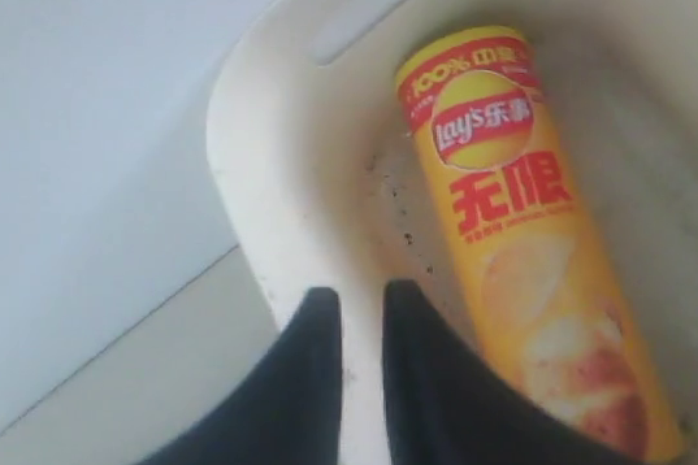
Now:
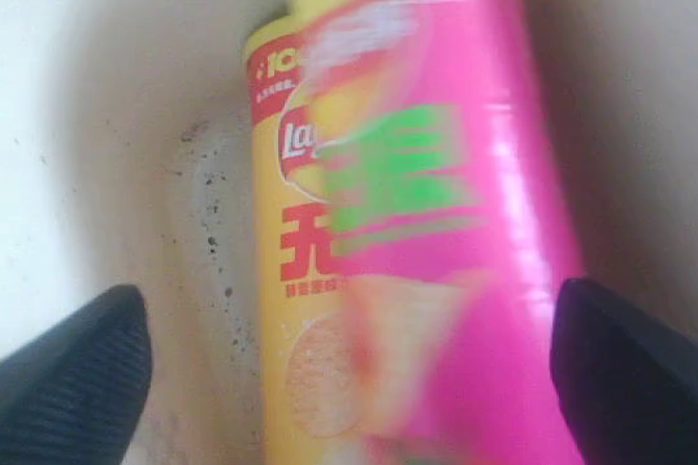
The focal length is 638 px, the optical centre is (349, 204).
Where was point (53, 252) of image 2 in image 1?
[297, 249]
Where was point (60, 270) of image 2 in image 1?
[303, 260]
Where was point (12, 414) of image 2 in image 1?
on the gripper
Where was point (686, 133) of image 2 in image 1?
out of view
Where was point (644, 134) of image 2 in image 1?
[693, 61]
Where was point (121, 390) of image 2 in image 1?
on the gripper
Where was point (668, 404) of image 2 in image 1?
on the gripper
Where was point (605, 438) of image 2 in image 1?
on the gripper
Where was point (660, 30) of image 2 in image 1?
out of view
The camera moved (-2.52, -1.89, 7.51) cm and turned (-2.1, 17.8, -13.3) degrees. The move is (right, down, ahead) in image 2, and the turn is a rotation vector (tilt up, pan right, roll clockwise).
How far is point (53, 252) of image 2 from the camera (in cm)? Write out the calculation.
In image 1: (297, 249)
Lens distortion: small
Without the rotation = (297, 249) rotated by (2.1, -17.8, 13.3) degrees = (80, 190)
Disparity in y = 190 - 252 = -62 px
Pixels from centre = 190 - 204 = -14 px
Depth = (focal length · move down - pixels from centre · move ahead) / disparity = (638 · (-1.89) - (-14) · 7.51) / (-62) = (-1205.82 - (-105.14)) / (-62) = -1100.68 / (-62) = 17.8 cm
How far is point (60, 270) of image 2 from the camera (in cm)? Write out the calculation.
In image 1: (303, 260)
Lens distortion: small
Without the rotation = (303, 260) rotated by (2.1, -17.8, 13.3) degrees = (84, 203)
Disparity in y = 203 - 270 = -67 px
Pixels from centre = 203 - 204 = -1 px
Depth = (focal length · move down - pixels from centre · move ahead) / disparity = (638 · (-1.89) - (-1) · 7.51) / (-67) = (-1205.82 - (-7.51)) / (-67) = -1198.31 / (-67) = 17.9 cm
